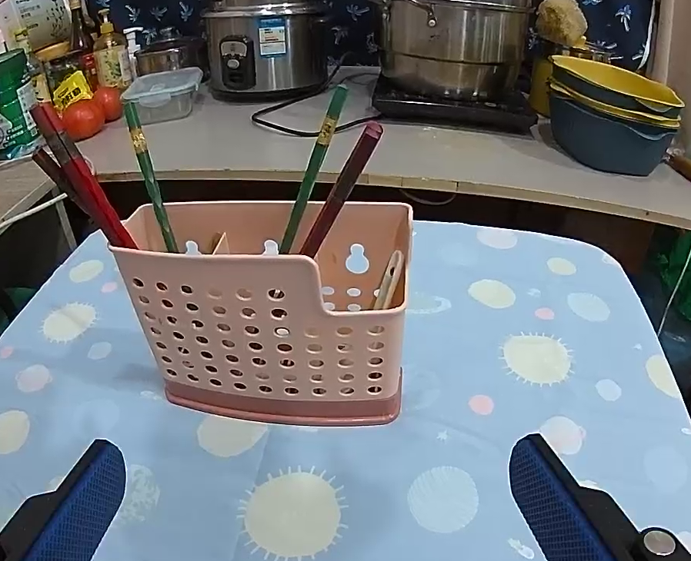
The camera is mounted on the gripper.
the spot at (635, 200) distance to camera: 59.1 cm
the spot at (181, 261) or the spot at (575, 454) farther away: the spot at (575, 454)
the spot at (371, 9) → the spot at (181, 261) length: 99.7 cm
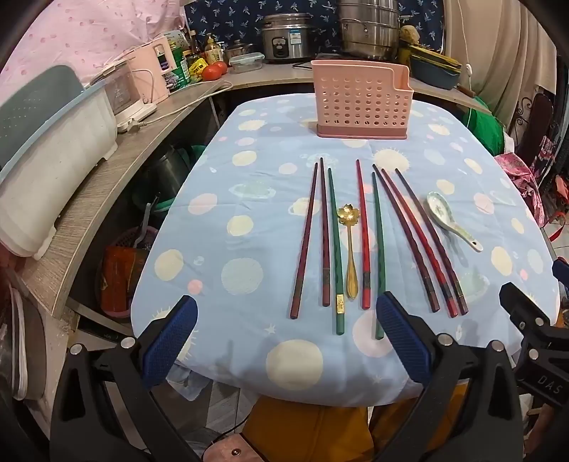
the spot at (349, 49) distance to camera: 65.4 cm
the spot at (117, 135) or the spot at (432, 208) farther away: the spot at (117, 135)
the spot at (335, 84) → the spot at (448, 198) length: 26.1 cm
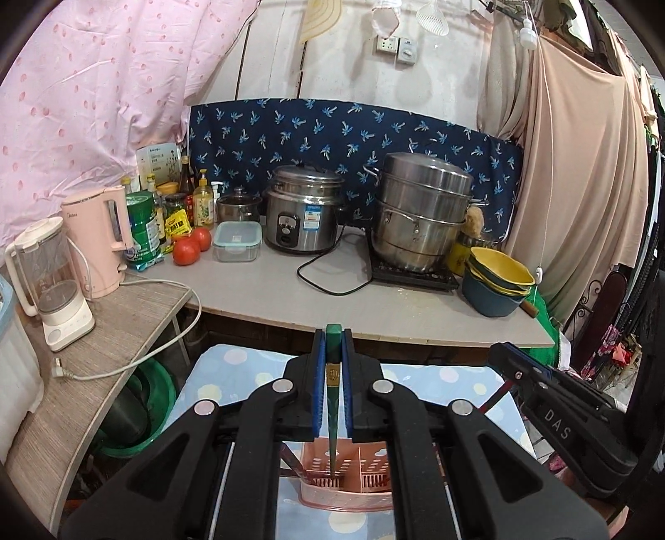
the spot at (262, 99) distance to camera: 81.7 cm
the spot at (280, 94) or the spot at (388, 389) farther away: the spot at (280, 94)
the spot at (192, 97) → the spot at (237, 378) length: 109.2 cm
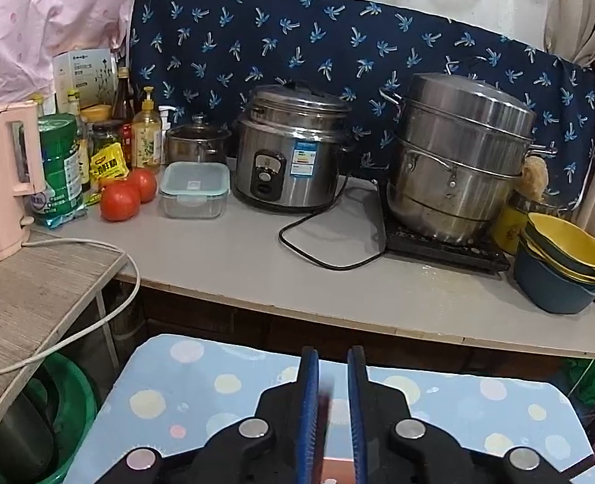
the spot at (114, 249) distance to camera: 56.9 cm
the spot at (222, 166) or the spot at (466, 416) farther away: the spot at (222, 166)
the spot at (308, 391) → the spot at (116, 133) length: 90.7 cm
